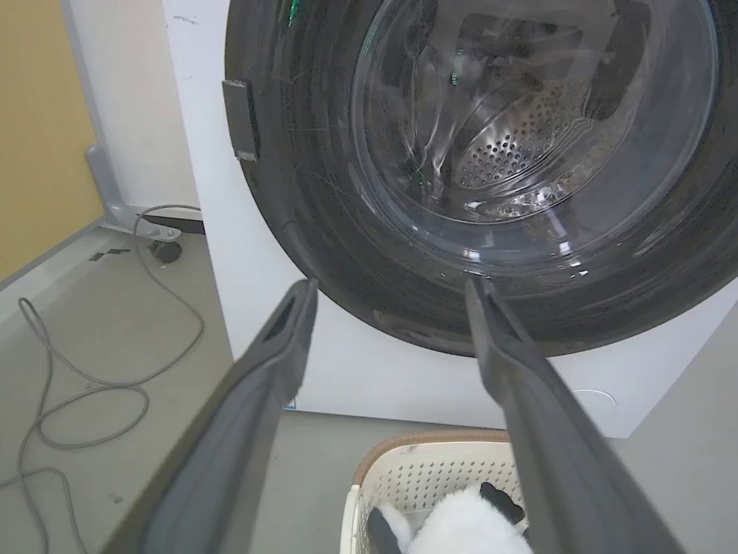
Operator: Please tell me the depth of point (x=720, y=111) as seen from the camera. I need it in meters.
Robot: That's 0.27m.
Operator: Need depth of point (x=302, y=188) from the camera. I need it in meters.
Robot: Around 0.35m.
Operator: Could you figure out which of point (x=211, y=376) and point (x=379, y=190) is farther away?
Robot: Point (x=211, y=376) is further away.
